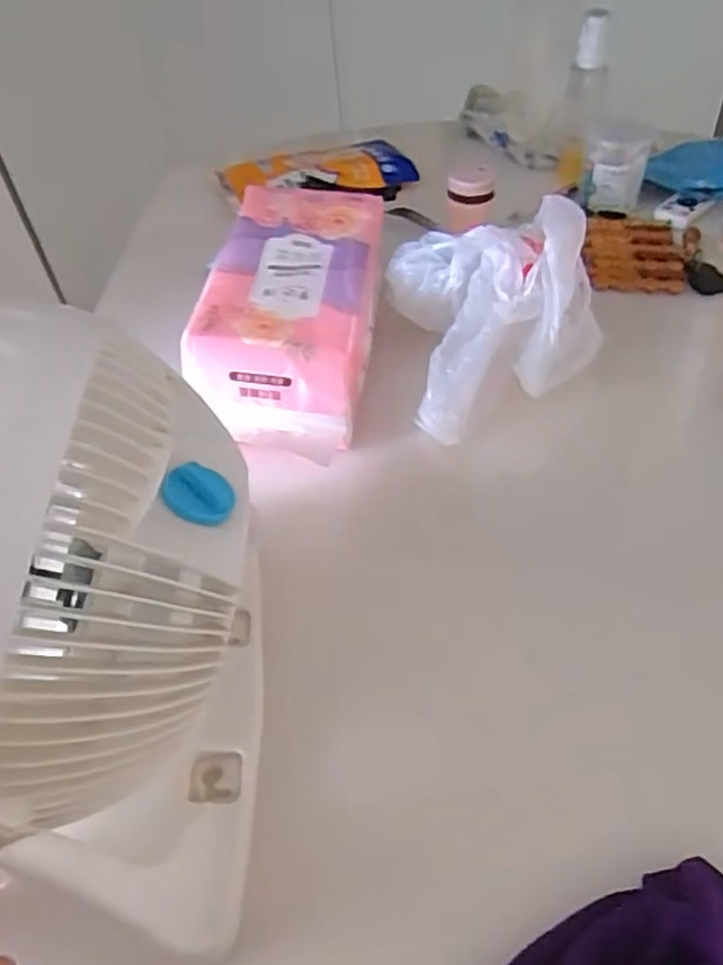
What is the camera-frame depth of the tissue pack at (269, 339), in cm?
59.9
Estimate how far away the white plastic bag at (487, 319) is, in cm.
58.9
